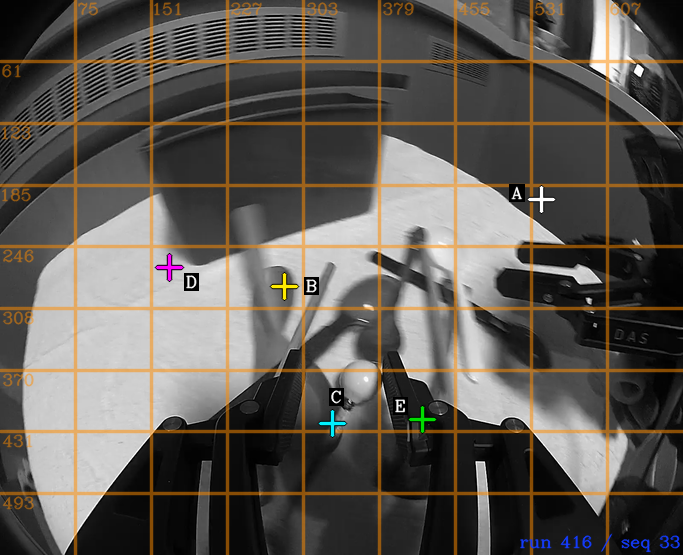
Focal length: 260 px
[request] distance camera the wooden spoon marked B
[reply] It's 16.7 cm away.
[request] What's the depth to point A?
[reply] 58.6 cm from the camera.
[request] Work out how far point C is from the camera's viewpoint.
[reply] The camera is 12.1 cm from point C.
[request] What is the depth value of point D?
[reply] I'd say 18.4 cm.
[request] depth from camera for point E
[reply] Around 7.2 cm.
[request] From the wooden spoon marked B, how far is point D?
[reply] 10.9 cm or so.
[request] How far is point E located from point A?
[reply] About 82.7 cm.
